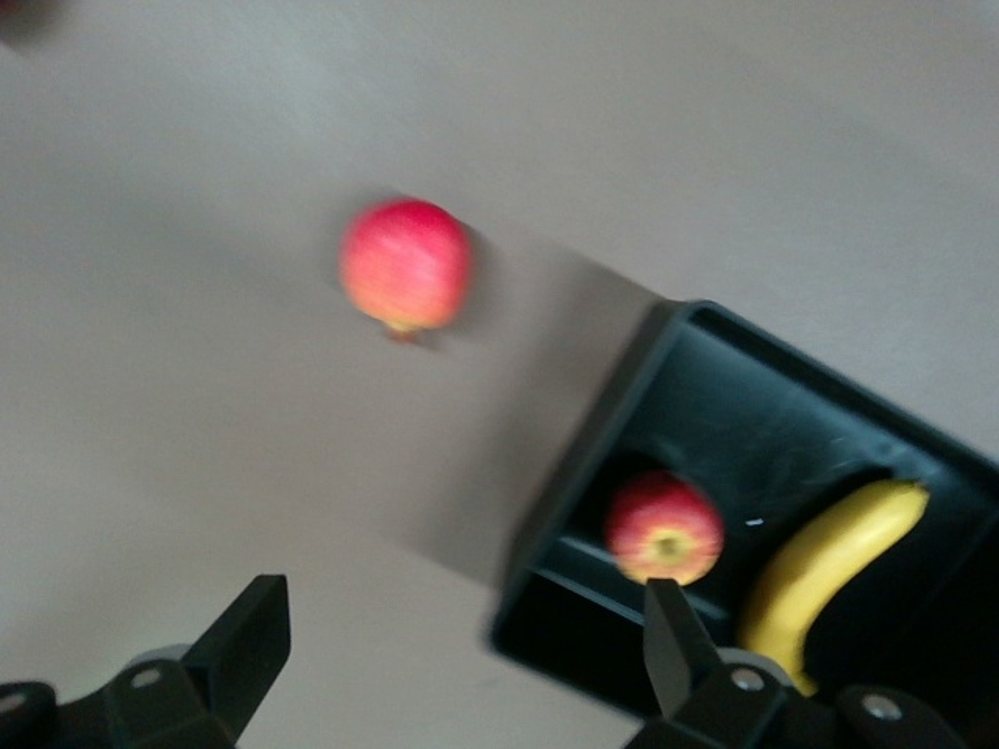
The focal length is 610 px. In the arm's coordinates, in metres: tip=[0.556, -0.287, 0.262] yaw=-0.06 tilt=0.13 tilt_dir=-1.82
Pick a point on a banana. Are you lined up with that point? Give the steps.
Banana: pixel (826, 570)
Going straight down, the gripper lands at: (499, 387)
Gap right in the image: about 0.221 m
Gap up in the image: about -0.120 m
Image right, in the arm's axes = (cos(yaw), sin(yaw)) = (cos(-0.06), sin(-0.06)) = (0.998, -0.060)
Image up, in the arm's axes = (-sin(yaw), cos(yaw)) = (0.060, 0.998)
Move = gap right * image right + gap up * image up = 0.221 * (0.998, -0.060) + (-0.120) * (0.060, 0.998) = (0.213, -0.133) m
Goal = tip + move = (0.556, -0.287) + (0.213, -0.133) = (0.769, -0.420) m
Distance to move = sqrt(0.213^2 + (-0.133)^2) = 0.251 m
Lined up (within 0.02 m)? 0.251 >= 0.02, so no
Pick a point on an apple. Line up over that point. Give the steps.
Apple: pixel (664, 528)
Going straight down, the gripper lands at: (499, 387)
Gap right in the image: about 0.103 m
Gap up in the image: about -0.074 m
Image right, in the arm's axes = (cos(yaw), sin(yaw)) = (cos(-0.06), sin(-0.06)) = (0.998, -0.060)
Image up, in the arm's axes = (-sin(yaw), cos(yaw)) = (0.060, 0.998)
Move = gap right * image right + gap up * image up = 0.103 * (0.998, -0.060) + (-0.074) * (0.060, 0.998) = (0.098, -0.080) m
Goal = tip + move = (0.556, -0.287) + (0.098, -0.080) = (0.654, -0.367) m
Distance to move = sqrt(0.098^2 + (-0.080)^2) = 0.127 m
Lined up before moving (within 0.02 m)? 0.127 >= 0.02, so no
